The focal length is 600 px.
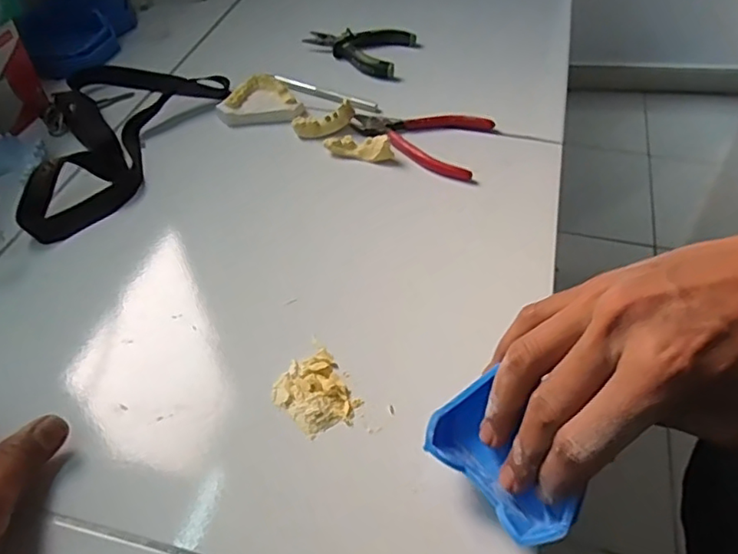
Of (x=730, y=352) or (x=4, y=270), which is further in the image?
(x=4, y=270)

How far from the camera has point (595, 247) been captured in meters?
1.53

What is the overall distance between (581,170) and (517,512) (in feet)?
5.41

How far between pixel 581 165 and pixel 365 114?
139.6 cm

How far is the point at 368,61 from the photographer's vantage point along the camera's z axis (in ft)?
1.96

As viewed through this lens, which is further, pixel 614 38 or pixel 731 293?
pixel 614 38

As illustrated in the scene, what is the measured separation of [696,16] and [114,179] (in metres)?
1.83

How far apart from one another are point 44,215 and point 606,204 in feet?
5.30

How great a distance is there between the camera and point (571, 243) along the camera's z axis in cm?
155.2

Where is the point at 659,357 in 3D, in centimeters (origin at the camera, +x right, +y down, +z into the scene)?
(11.3, 3.2, 23.3)

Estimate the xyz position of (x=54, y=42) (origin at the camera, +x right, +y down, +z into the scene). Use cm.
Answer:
(-33.3, -24.8, 63.1)

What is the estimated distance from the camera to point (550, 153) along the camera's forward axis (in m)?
0.52

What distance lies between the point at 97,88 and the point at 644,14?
5.842 feet

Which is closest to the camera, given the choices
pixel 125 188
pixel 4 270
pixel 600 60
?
pixel 4 270

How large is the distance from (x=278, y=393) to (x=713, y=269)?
239 mm

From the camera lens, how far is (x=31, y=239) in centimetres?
44.8

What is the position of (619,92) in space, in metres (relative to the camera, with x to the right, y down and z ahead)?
(0.791, -0.583, 1.887)

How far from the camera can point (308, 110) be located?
564mm

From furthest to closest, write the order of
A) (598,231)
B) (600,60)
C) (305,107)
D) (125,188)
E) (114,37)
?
(600,60), (598,231), (114,37), (305,107), (125,188)

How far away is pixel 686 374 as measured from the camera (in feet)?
0.75

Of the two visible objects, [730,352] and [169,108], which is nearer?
[730,352]

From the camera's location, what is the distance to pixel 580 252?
1.55 meters

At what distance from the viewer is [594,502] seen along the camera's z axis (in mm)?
1039
